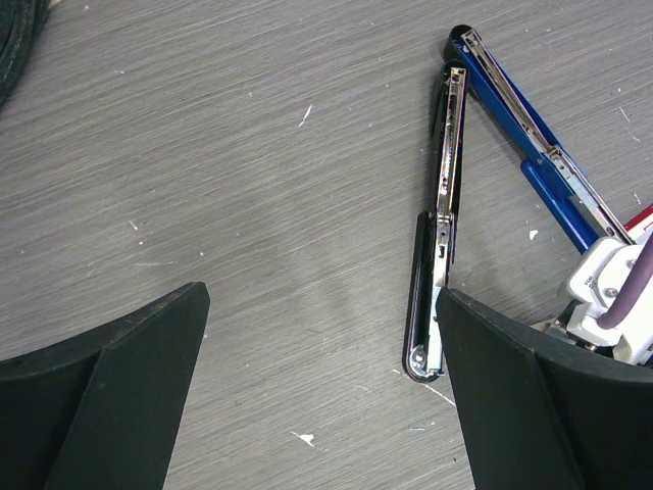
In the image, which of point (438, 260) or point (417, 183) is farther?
point (417, 183)

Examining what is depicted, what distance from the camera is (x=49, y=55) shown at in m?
0.370

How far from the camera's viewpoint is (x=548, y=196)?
0.371m

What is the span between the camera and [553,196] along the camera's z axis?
1.211 ft

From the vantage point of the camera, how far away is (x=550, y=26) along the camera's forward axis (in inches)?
15.49

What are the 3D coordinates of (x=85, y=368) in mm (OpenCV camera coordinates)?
(-45, 23, 75)

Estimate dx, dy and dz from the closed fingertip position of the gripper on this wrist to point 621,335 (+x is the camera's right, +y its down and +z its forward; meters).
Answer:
(0.150, 0.028, 0.049)

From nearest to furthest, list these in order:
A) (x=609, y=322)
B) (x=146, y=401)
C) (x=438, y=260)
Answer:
(x=146, y=401) → (x=609, y=322) → (x=438, y=260)

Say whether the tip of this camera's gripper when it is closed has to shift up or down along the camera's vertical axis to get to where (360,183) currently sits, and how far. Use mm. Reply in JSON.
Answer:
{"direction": "up", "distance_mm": 76}

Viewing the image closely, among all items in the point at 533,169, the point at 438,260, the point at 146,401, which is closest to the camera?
the point at 146,401

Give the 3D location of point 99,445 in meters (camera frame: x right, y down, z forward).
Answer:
(-0.046, 0.040, 0.079)

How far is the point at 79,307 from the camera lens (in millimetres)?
353

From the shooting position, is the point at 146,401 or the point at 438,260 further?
the point at 438,260

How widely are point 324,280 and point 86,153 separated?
248 mm

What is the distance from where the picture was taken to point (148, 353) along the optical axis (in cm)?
10.1

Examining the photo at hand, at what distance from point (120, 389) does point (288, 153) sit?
30.8 centimetres

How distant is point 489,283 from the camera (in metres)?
0.370

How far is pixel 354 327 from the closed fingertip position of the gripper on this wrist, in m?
0.221

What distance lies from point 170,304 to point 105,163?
0.308 metres

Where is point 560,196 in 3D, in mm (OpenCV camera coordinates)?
(215, -46, 365)

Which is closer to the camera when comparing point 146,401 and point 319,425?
point 146,401

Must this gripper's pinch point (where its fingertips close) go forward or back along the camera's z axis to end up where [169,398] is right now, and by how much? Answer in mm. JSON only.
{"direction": "back", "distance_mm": 35}

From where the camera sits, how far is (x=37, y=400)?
62mm

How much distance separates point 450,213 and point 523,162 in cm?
9.9

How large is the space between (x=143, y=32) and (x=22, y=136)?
0.147 meters

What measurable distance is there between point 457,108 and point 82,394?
0.357 metres

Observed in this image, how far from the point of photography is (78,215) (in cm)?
35.9
